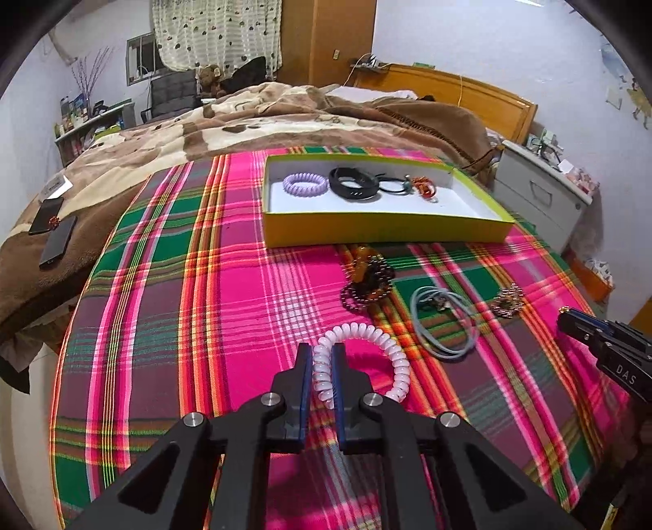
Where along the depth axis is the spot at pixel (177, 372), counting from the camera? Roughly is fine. approx. 5 inches
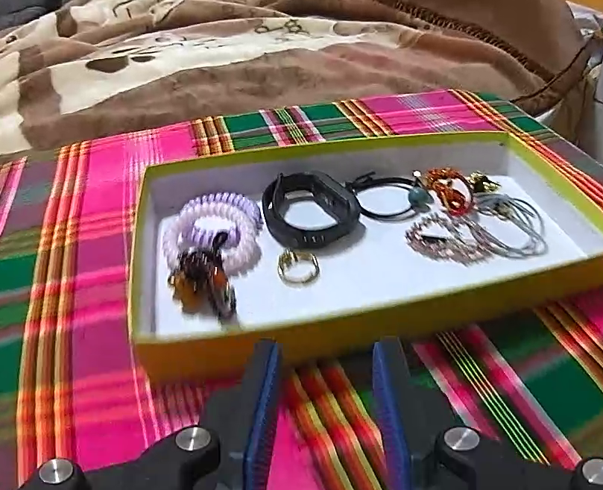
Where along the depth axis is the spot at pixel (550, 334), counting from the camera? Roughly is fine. approx. 9 inches
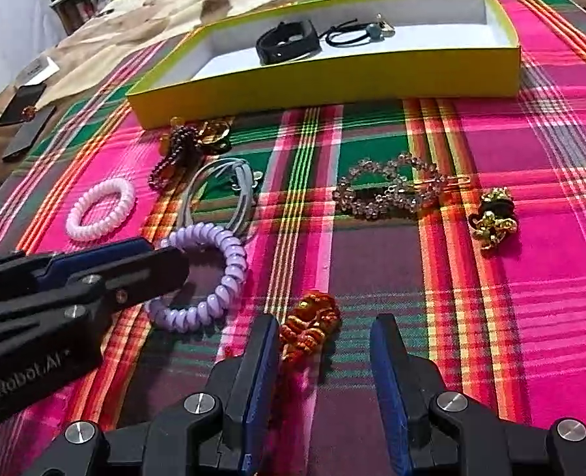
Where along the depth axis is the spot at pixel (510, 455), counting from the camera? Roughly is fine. approx. 2 inches
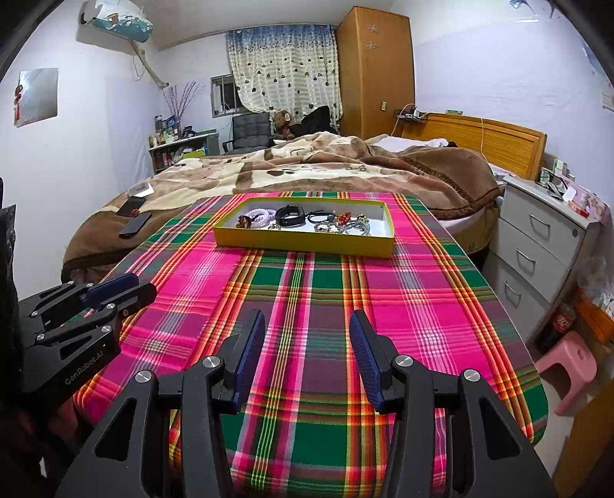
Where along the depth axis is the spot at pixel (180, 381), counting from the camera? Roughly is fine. approx. 3 inches
